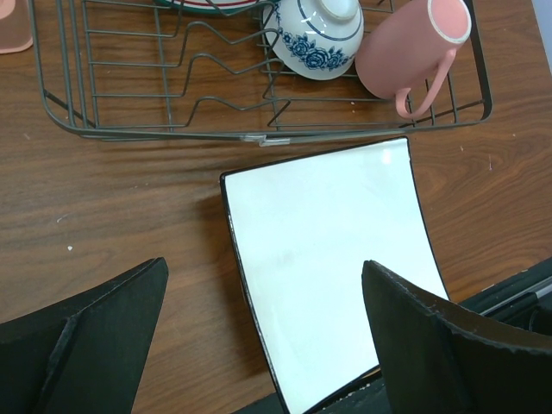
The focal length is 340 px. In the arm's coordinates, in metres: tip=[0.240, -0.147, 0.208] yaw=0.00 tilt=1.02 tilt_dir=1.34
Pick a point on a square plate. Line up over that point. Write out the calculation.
Square plate: at (313, 216)
Where the gripper would land: (198, 260)
Offset right in the picture ≈ 0.093 m
Offset up in the picture ≈ 0.042 m
Picture right, in the arm's axes = (cos(yaw), sin(yaw)) = (cos(0.00), sin(0.00)) = (1.000, 0.000)
Picture up, in the arm's axes = (-sin(yaw), cos(yaw)) = (0.000, 1.000)
Move = offset right * picture right + offset up * picture up = 0.093 * (1.000, 0.000) + 0.042 * (0.000, 1.000) = (0.093, 0.042) m
Goal = tip + move = (0.240, -0.147) + (0.093, 0.042) = (0.333, -0.105) m
Length of the move = sqrt(0.093^2 + 0.042^2) = 0.102 m
Lined up already (within 0.02 m)? 0.102 >= 0.02, so no
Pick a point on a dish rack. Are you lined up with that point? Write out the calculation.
Dish rack: at (133, 69)
Where the gripper would land: (198, 260)
Offset right in the picture ≈ -0.072 m
Offset up in the picture ≈ 0.186 m
Picture right, in the arm's axes = (cos(yaw), sin(yaw)) = (cos(0.00), sin(0.00)) = (1.000, 0.000)
Picture up, in the arm's axes = (-sin(yaw), cos(yaw)) = (0.000, 1.000)
Move = offset right * picture right + offset up * picture up = -0.072 * (1.000, 0.000) + 0.186 * (0.000, 1.000) = (-0.072, 0.186) m
Goal = tip + move = (0.240, -0.147) + (-0.072, 0.186) = (0.168, 0.039) m
Length of the move = sqrt((-0.072)^2 + 0.186^2) = 0.199 m
Lined up (within 0.02 m)? 0.199 >= 0.02, so no
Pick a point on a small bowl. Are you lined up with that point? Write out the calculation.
Small bowl: at (321, 32)
Where the gripper would land: (198, 260)
Offset right in the picture ≈ 0.101 m
Offset up in the picture ≈ 0.227 m
Picture right, in the arm's axes = (cos(yaw), sin(yaw)) = (cos(0.00), sin(0.00)) = (1.000, 0.000)
Picture up, in the arm's axes = (-sin(yaw), cos(yaw)) = (0.000, 1.000)
Move = offset right * picture right + offset up * picture up = 0.101 * (1.000, 0.000) + 0.227 * (0.000, 1.000) = (0.101, 0.227) m
Goal = tip + move = (0.240, -0.147) + (0.101, 0.227) = (0.341, 0.080) m
Length of the move = sqrt(0.101^2 + 0.227^2) = 0.248 m
Lined up (within 0.02 m)? 0.248 >= 0.02, so no
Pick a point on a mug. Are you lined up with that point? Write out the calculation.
Mug: at (417, 42)
Where the gripper would land: (198, 260)
Offset right in the picture ≈ 0.192 m
Offset up in the picture ≈ 0.218 m
Picture right, in the arm's axes = (cos(yaw), sin(yaw)) = (cos(0.00), sin(0.00)) = (1.000, 0.000)
Picture up, in the arm's axes = (-sin(yaw), cos(yaw)) = (0.000, 1.000)
Move = offset right * picture right + offset up * picture up = 0.192 * (1.000, 0.000) + 0.218 * (0.000, 1.000) = (0.192, 0.218) m
Goal = tip + move = (0.240, -0.147) + (0.192, 0.218) = (0.432, 0.071) m
Length of the move = sqrt(0.192^2 + 0.218^2) = 0.290 m
Lined up (within 0.02 m)? 0.290 >= 0.02, so no
